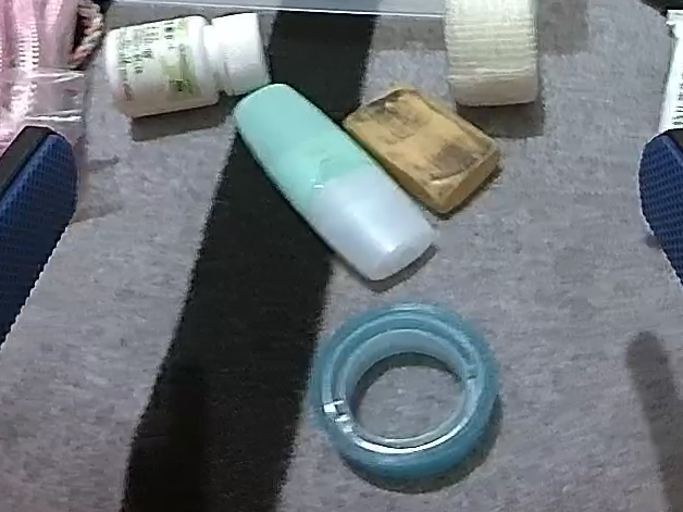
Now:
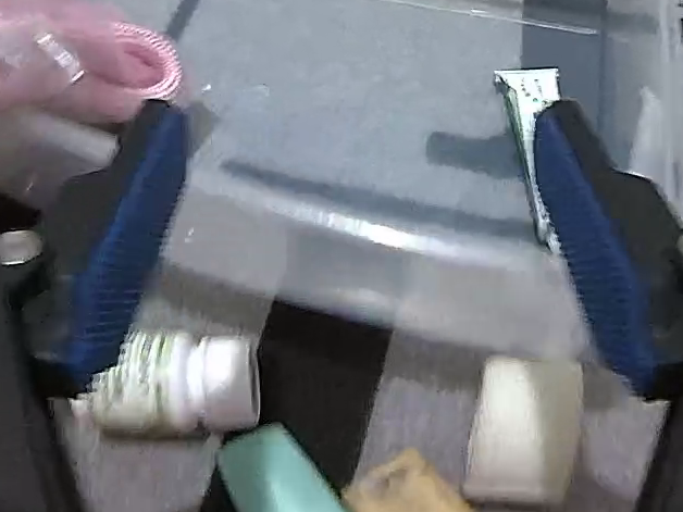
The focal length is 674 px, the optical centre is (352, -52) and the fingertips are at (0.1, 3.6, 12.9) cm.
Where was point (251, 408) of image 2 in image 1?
[262, 66]
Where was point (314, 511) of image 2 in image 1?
[319, 138]
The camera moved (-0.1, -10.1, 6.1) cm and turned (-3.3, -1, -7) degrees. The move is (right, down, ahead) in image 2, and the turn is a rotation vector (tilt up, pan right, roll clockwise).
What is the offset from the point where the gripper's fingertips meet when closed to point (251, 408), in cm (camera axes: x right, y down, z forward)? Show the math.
Match in image 1: (262, 66)
Lens distortion: too large to triangulate
Depth by eye ≈ 14.3 cm
Right of the camera ≈ -2.6 cm
Down from the camera ≈ 11.9 cm
Offset = (right, down, depth) − fingertips = (-2.6, 11.9, 14.3) − (0.1, 3.6, 12.9) = (-2.7, 8.3, 1.4) cm
Between the fingers? no
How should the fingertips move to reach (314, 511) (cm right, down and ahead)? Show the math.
Match in image 1: (319, 138)
Lens distortion: too large to triangulate
Depth by eye ≈ 12.4 cm
Right of the camera ≈ -0.9 cm
Down from the camera ≈ 14.1 cm
Offset = (right, down, depth) − fingertips = (-0.9, 14.1, 12.4) − (0.1, 3.6, 12.9) = (-1.0, 10.5, -0.5) cm
Between the fingers? no
